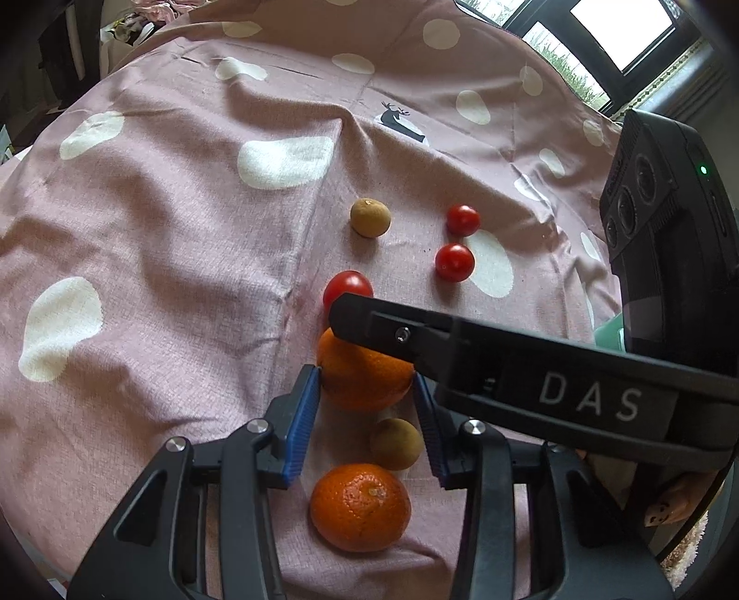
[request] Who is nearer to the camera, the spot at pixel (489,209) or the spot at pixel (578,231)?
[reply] The spot at pixel (489,209).
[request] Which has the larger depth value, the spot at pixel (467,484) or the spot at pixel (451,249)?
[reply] The spot at pixel (451,249).
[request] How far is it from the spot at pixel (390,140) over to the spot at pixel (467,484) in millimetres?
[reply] 229 millimetres.
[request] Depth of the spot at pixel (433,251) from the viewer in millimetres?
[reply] 211 millimetres.
